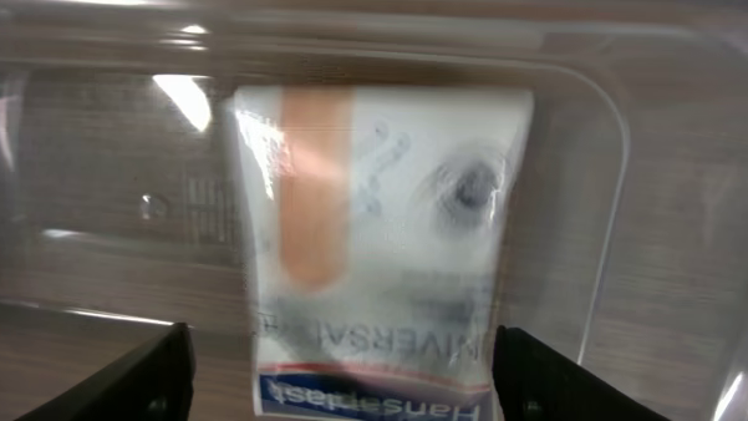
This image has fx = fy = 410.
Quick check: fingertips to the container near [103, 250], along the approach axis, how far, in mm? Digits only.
82
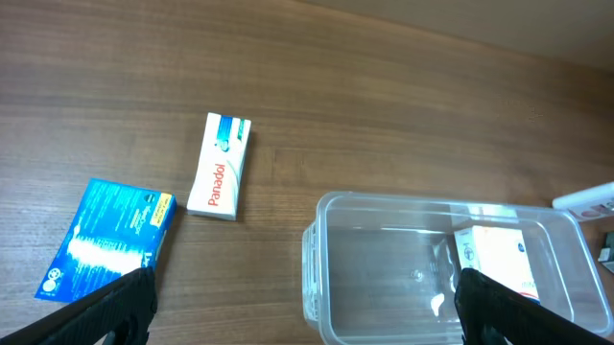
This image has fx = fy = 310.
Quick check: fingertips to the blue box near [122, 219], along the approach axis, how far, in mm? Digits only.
169
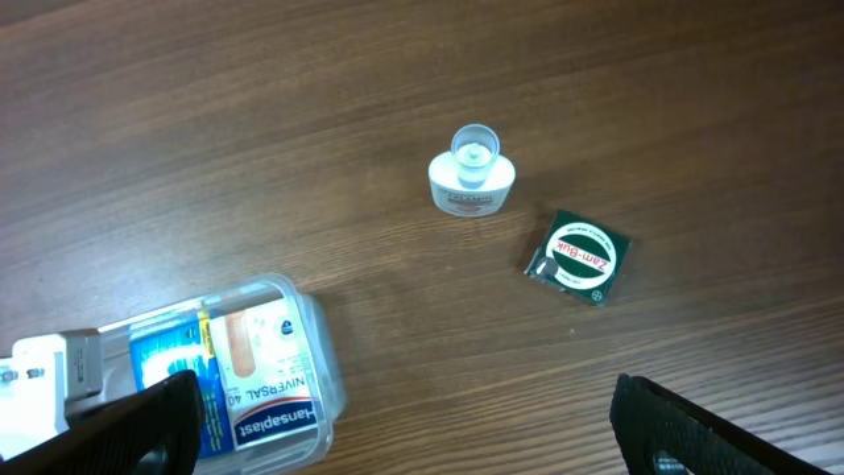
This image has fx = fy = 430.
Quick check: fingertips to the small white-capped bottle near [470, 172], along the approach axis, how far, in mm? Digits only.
216
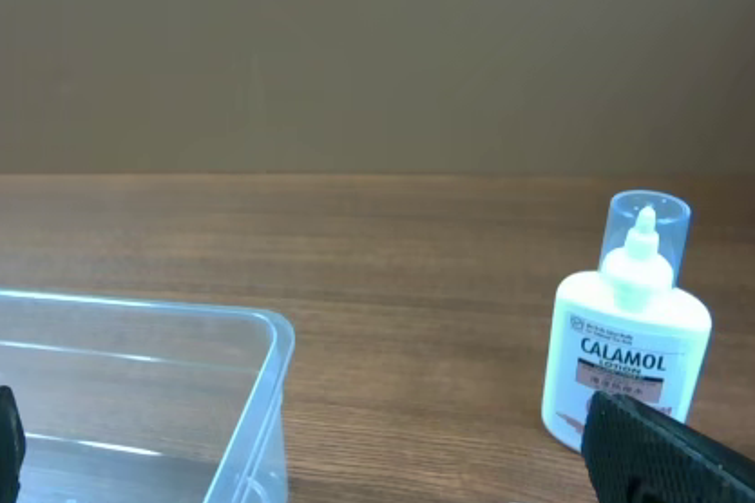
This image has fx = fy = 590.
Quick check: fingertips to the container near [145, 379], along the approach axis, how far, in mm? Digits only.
164
